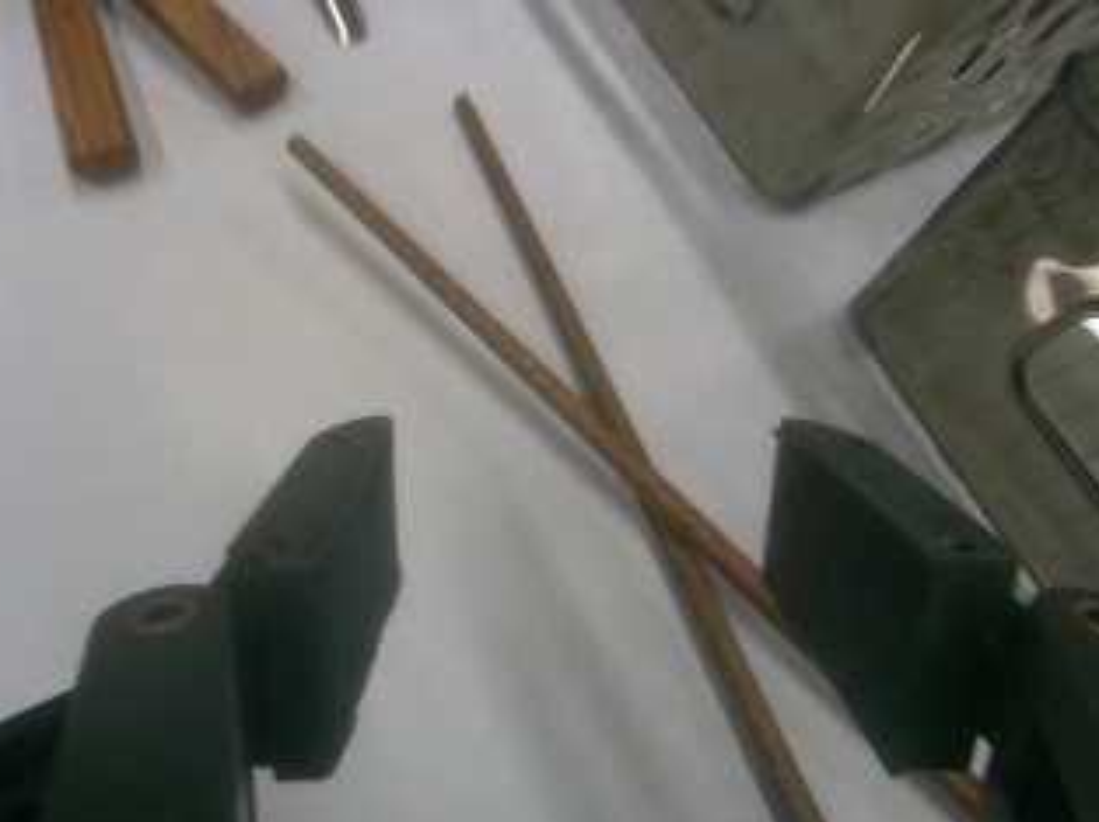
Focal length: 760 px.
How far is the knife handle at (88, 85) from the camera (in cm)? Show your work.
Physical size ≈ 1.5 cm
Opposite edges: (54, 94), (115, 79)
Size in the image = √((115 − 54)² + (94 − 79)²) = 63 px
Distance = focal length × physical size ÷ size in the image = 760 × 1.5 ÷ 63 = 18.1 cm
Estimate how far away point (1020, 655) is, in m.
0.066
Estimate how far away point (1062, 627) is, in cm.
6.3
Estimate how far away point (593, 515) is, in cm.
16.9
